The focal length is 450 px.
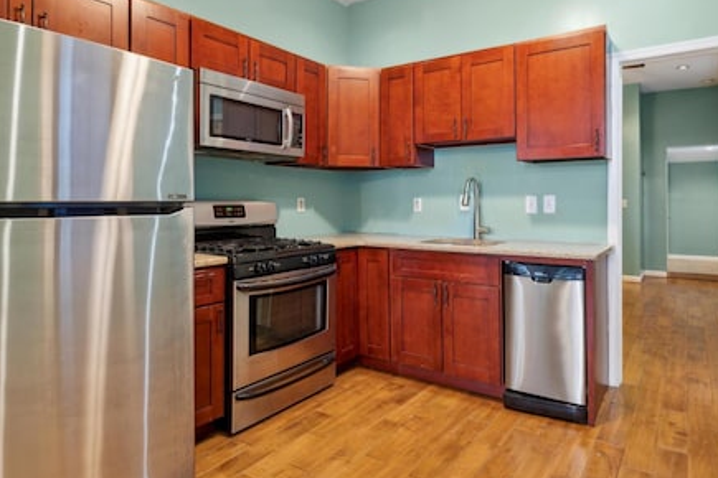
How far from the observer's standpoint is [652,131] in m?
6.83

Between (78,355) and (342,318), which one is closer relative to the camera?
(78,355)

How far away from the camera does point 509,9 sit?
3.18m

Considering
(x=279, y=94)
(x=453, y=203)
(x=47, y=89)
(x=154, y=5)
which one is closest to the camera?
(x=47, y=89)

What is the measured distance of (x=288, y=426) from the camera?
2641 mm

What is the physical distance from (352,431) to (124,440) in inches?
44.2

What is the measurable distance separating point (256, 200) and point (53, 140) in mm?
1811

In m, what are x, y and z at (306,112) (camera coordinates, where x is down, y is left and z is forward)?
(-0.93, 0.37, 3.31)

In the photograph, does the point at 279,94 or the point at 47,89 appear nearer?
the point at 47,89

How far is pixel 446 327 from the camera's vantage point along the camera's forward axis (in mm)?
2943

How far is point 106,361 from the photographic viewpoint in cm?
177

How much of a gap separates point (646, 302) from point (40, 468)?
5.73 meters

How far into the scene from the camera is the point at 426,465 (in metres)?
2.18

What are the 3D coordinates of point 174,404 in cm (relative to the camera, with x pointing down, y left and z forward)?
(66, 73, 199)

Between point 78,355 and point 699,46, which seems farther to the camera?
point 699,46

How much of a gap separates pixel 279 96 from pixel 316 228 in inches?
49.0

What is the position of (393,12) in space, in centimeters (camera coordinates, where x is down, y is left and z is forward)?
(-202, -32, 385)

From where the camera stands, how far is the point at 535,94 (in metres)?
2.78

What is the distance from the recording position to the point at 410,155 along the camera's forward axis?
11.3 ft

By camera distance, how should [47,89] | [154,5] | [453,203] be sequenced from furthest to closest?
[453,203], [154,5], [47,89]

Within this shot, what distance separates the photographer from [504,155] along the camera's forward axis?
3290 millimetres

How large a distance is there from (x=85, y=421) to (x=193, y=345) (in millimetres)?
562

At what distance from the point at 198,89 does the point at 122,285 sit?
1301 millimetres
